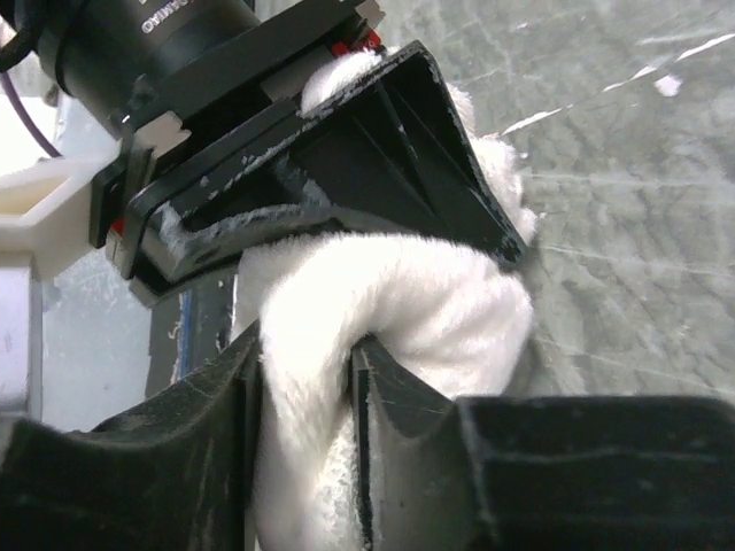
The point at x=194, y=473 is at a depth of 0.062 m.
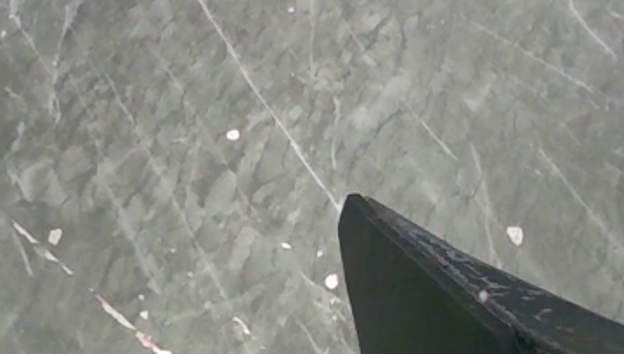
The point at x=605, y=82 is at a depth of 0.494 m.
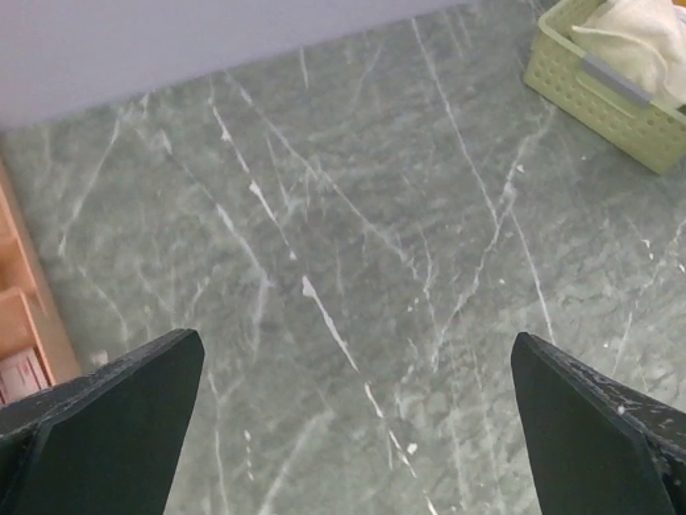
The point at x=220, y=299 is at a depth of 0.499 m.
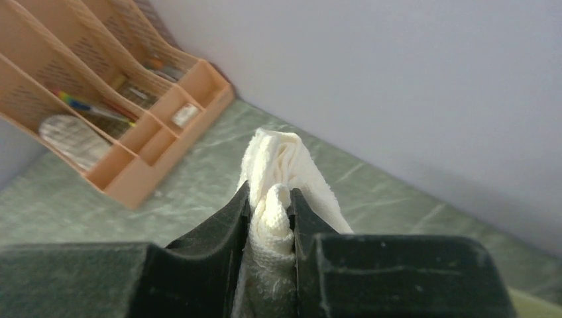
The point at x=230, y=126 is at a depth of 0.622 m.
